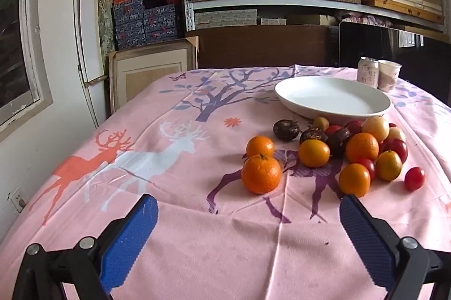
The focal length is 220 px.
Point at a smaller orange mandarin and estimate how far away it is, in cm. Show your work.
Position in the image: (259, 146)
Endpoints: (246, 147), (274, 146)
Size in pixels = √((274 - 246)² + (147 - 146)²) = 28 px
Physical size ≈ 3.6 cm
Distance from the camera = focal length · physical size / size in pixels = 220 · 3.6 / 28 = 28.3 cm
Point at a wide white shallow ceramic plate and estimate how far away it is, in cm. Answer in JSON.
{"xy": [333, 97], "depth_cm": 48.9}
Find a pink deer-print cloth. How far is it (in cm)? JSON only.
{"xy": [186, 258], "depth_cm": 17.0}
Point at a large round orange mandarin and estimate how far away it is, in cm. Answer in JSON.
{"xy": [261, 174], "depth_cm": 23.1}
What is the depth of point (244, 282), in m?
0.15
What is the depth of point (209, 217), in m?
0.21
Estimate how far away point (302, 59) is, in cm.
126.6
